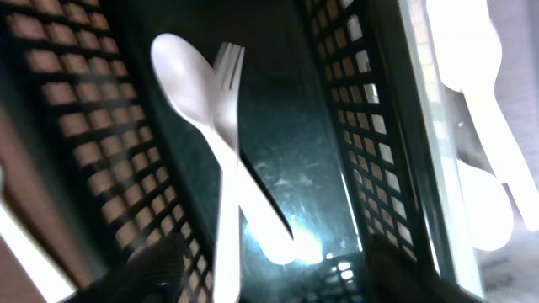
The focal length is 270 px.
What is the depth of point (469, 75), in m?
0.17
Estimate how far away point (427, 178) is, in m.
0.09
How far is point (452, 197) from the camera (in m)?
0.10
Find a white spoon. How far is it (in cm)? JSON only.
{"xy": [182, 68], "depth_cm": 15.7}
